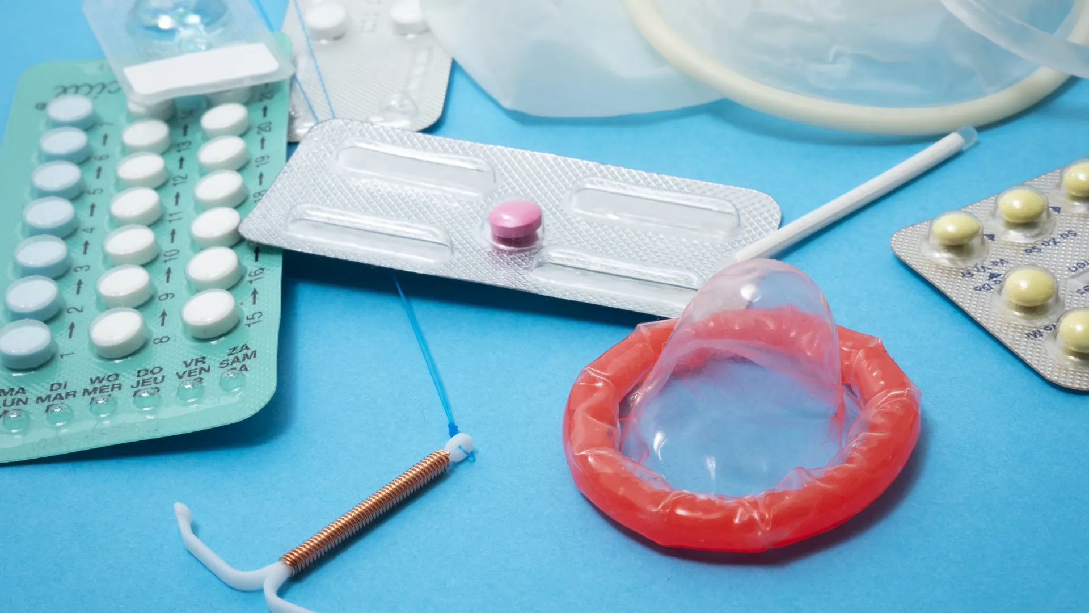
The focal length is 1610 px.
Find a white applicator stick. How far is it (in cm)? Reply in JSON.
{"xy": [858, 195], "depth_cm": 21.8}
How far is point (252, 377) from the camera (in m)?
0.195
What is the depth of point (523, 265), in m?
0.205
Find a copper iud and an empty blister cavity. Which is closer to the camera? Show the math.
Copper iud: pixel (326, 532), depth ≈ 18.0 cm
Empty blister cavity: pixel (654, 209), depth ≈ 21.4 cm
Depths: 18.0 < 21.4
Answer: copper iud
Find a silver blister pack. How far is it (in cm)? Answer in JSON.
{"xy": [480, 184], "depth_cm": 21.8}
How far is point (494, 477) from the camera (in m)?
0.190
